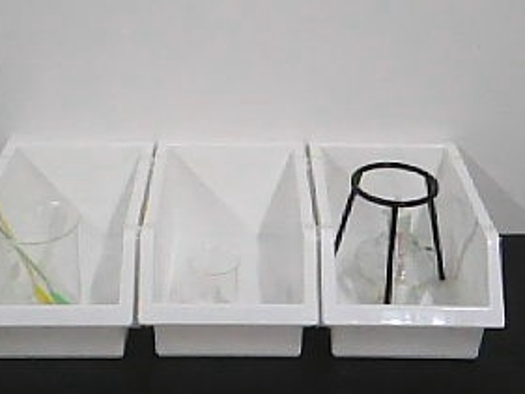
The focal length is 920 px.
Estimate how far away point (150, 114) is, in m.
0.957
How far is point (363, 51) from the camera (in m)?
0.924
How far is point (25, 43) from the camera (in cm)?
91.9
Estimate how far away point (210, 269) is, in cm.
92.5
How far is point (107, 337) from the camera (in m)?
0.805
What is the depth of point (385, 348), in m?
0.813
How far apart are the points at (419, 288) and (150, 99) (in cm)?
33.2
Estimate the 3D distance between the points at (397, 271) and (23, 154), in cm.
40.1
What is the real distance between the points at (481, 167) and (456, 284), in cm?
14.3
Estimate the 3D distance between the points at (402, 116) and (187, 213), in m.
0.250
